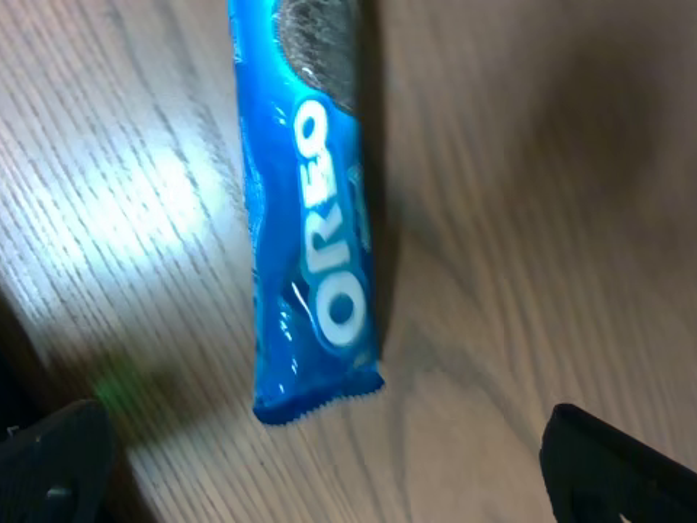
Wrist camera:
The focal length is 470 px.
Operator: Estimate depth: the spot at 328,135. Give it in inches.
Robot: About 5.9 in
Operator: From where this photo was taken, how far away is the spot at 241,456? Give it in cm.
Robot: About 22.4 cm
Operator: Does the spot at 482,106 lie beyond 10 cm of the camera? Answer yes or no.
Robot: Yes
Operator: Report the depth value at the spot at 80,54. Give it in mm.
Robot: About 180 mm
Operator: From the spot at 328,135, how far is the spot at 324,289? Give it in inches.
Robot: About 2.1 in
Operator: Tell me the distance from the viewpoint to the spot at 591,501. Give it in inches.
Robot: About 3.2 in
